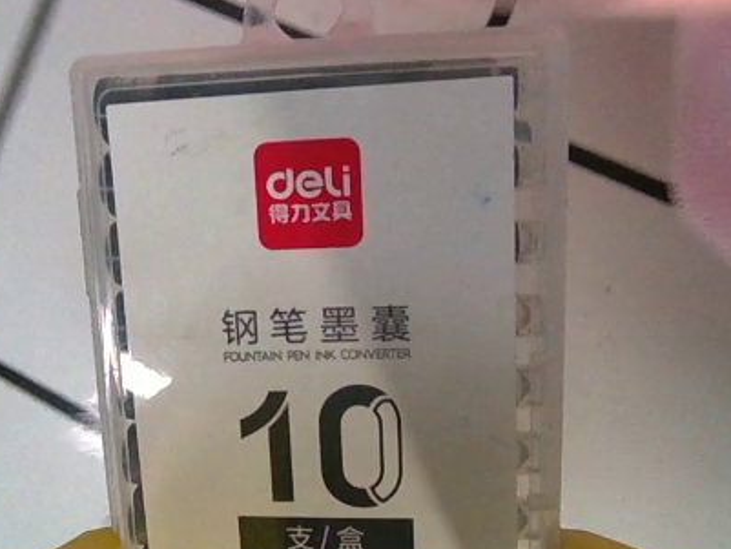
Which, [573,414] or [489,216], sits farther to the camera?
[573,414]

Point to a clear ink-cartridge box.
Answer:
(316,382)

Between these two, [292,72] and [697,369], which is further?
[697,369]

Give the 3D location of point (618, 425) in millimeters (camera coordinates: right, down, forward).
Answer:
(51, 31, 148)

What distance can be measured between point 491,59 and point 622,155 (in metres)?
0.087

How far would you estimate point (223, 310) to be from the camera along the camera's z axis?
7.5 centimetres

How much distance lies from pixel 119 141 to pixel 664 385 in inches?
4.64

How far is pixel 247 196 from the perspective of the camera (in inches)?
2.88

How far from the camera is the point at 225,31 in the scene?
0.162 metres

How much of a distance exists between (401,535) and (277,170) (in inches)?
1.57

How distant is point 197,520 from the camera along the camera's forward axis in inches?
3.01

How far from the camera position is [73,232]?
0.547 feet

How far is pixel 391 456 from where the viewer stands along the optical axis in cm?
7.4

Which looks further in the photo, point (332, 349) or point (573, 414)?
point (573, 414)

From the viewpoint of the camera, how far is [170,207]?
0.243ft

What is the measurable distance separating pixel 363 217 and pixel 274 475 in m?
0.029

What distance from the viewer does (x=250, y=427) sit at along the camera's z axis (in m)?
0.075

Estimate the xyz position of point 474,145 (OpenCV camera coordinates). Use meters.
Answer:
(0.010, -0.012, 0.071)
